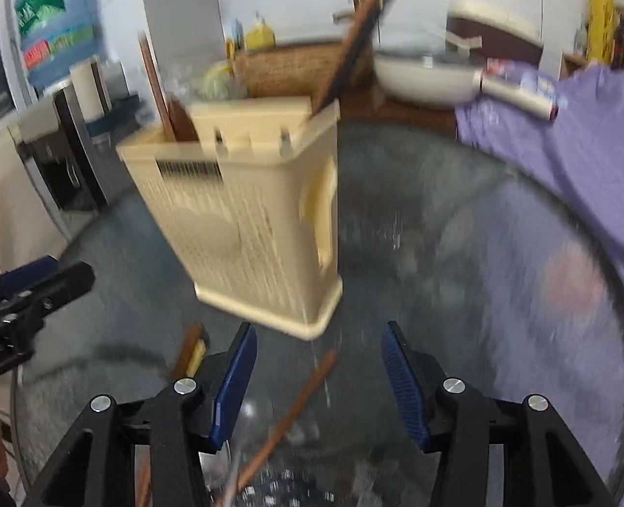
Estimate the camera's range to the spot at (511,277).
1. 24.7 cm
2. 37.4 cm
1.
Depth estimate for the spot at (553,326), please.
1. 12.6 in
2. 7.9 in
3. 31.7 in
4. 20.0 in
2.
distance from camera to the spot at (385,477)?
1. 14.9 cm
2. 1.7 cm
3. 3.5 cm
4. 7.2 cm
1.
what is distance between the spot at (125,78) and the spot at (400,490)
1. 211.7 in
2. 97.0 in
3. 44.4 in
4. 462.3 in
3.
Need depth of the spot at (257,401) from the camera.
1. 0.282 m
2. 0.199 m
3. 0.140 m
2.
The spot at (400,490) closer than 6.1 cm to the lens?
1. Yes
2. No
2.
